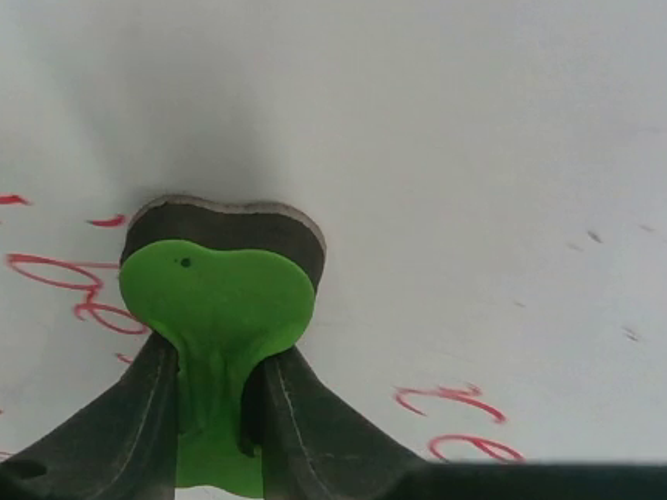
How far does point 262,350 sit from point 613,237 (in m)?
0.066

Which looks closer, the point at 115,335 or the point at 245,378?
the point at 245,378

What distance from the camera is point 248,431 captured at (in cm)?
13.1

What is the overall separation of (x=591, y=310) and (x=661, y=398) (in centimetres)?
3.1

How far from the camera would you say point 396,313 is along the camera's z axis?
0.475ft

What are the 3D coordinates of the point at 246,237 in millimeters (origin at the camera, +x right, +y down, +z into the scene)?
(-16, -2, 119)

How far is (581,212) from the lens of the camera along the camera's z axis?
4.91 inches

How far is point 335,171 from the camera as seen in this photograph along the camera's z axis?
0.404 feet

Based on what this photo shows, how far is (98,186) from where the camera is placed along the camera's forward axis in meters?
0.130

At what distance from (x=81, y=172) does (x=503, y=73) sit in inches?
3.11

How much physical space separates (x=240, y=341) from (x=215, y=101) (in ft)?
0.142

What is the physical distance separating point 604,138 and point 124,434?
0.087 metres

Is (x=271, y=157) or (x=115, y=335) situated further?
(x=115, y=335)

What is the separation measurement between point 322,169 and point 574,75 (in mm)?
43

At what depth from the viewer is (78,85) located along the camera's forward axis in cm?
11.5

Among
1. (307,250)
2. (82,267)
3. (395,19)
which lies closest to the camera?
(395,19)

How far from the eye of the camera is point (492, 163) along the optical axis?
0.391 ft

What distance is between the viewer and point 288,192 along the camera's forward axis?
0.418 feet

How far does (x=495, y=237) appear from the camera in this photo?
129 mm

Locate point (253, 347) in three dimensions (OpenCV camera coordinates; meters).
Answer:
(-0.015, 0.018, 0.122)

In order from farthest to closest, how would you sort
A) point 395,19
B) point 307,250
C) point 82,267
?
point 82,267 > point 307,250 > point 395,19

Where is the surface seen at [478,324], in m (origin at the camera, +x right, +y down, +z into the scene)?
(0.029, 0.015, 0.144)
